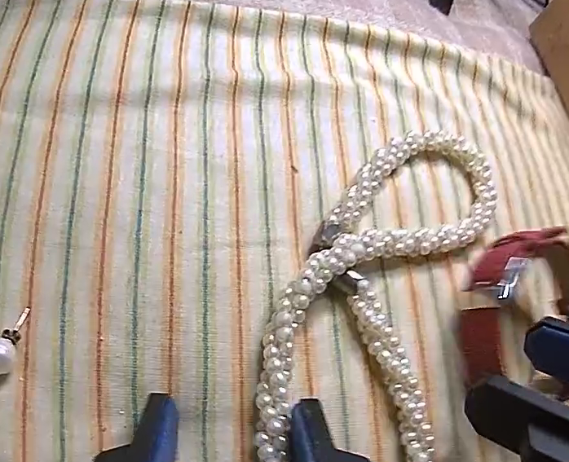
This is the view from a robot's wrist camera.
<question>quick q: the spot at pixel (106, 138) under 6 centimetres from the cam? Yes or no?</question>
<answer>no</answer>
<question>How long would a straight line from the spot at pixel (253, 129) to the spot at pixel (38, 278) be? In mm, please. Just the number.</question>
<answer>82</answer>
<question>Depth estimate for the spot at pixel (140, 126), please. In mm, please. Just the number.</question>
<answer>147</answer>
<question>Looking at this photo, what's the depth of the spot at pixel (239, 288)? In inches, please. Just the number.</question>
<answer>5</answer>
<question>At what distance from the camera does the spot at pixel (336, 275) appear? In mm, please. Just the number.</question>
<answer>146</answer>
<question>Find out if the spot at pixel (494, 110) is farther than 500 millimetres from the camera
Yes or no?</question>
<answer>no</answer>
